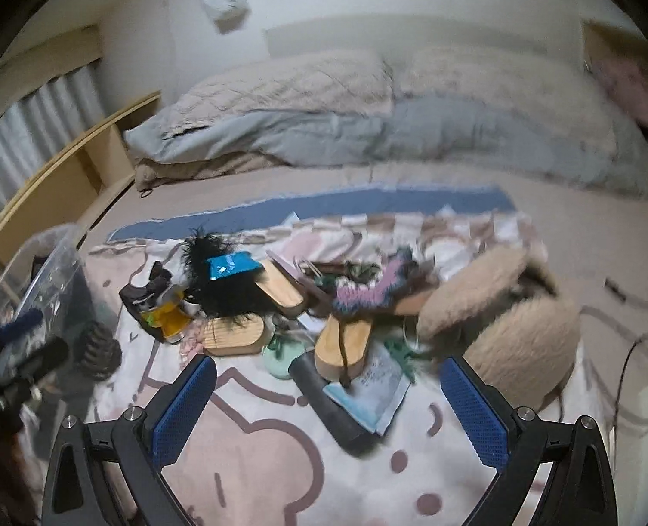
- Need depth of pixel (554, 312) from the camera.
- 125 mm
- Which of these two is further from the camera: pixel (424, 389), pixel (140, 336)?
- pixel (140, 336)
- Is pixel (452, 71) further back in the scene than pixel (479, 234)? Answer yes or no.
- yes
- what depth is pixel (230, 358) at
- 290 mm
